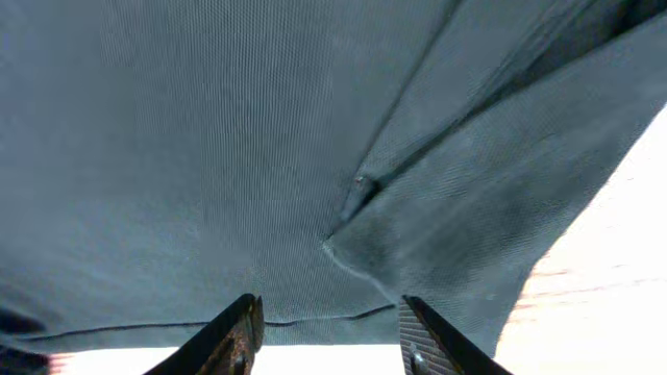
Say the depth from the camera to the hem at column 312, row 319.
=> 150 mm
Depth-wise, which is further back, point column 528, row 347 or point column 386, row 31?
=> Point column 528, row 347
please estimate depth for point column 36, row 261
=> 175 mm
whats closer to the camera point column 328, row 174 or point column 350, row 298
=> Point column 328, row 174
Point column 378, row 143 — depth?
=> 103 mm
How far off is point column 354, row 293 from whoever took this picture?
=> 136 mm
